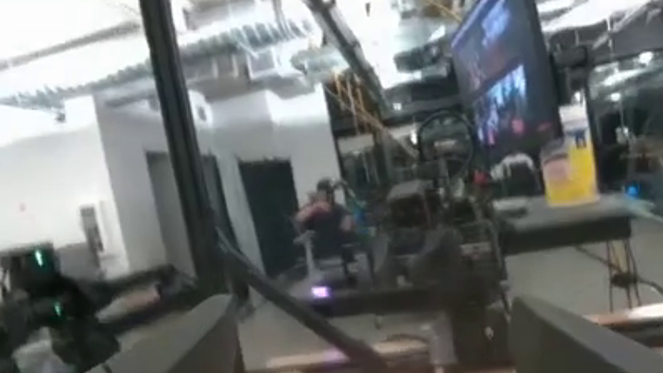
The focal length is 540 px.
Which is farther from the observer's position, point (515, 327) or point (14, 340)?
point (14, 340)

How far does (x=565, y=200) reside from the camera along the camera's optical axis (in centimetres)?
114.0

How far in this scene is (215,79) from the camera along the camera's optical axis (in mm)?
4910

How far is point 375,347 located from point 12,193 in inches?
182.71

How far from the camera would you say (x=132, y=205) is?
476.7 centimetres

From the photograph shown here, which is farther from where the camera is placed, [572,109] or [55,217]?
[55,217]

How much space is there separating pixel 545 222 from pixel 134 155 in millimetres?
4383

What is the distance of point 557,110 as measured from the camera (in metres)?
1.05

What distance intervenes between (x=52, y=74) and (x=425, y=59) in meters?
3.31

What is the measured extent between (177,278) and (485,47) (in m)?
0.87

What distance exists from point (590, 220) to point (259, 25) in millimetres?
4369

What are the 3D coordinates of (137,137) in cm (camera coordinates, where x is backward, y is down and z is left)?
(-485.3, -43.5, 174.1)

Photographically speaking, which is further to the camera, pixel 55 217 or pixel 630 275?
pixel 55 217

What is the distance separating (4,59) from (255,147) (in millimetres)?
2251

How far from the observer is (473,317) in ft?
2.44

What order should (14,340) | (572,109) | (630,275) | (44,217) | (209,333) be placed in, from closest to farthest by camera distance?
(209,333) < (14,340) < (572,109) < (630,275) < (44,217)

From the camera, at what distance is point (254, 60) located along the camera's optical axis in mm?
4964

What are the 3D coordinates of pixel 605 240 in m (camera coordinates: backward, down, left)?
(-1.030, 0.105, -0.526)

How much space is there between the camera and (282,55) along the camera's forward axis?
16.393ft

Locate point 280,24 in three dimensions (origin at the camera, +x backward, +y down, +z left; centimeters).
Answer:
(-497.9, -145.8, 46.2)

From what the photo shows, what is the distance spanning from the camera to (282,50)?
5.00m

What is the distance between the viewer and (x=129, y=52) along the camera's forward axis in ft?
15.86

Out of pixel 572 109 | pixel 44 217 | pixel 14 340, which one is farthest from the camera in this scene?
pixel 44 217
